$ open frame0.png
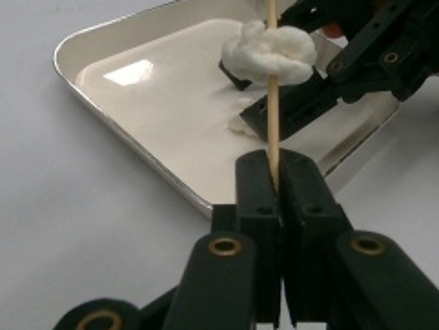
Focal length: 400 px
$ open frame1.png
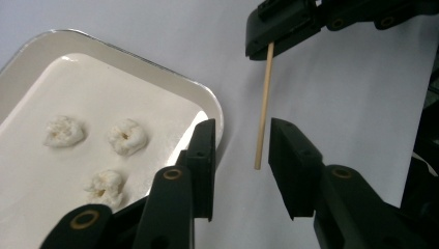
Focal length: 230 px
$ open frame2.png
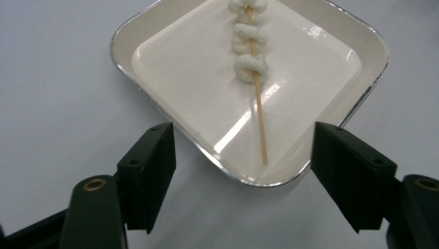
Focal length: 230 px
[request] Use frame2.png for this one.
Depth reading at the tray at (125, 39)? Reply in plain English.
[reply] The tray at (125, 39) is at a depth of 6.1 in.
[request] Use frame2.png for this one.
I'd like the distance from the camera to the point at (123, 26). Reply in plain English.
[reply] The point at (123, 26) has a depth from the camera of 6.0 in.
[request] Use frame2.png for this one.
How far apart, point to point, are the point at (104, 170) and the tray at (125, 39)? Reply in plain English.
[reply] The distance from the point at (104, 170) to the tray at (125, 39) is 3.5 in.
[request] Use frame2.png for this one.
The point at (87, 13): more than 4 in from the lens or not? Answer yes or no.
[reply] yes
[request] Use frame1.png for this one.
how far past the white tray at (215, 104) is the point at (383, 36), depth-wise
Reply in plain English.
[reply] With the white tray at (215, 104) set to zero depth, the point at (383, 36) sits at 1.4 in.
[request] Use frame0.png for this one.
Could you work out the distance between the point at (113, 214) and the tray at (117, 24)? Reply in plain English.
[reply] The distance of the point at (113, 214) from the tray at (117, 24) is about 4.8 in.
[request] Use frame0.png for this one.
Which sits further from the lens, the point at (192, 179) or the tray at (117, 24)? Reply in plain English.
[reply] For the tray at (117, 24) versus the point at (192, 179), the deeper object is the tray at (117, 24).
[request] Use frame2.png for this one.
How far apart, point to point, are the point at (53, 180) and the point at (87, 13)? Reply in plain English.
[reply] The direct distance between the point at (53, 180) and the point at (87, 13) works out to 5.4 in.
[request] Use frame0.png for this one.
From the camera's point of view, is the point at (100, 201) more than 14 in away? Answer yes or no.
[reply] no
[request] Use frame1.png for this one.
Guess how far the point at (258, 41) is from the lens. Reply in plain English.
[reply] The camera sees the point at (258, 41) at a depth of 4.8 in.
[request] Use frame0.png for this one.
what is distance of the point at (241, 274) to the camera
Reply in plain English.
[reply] From where the picture was taken, the point at (241, 274) is about 2.5 in away.
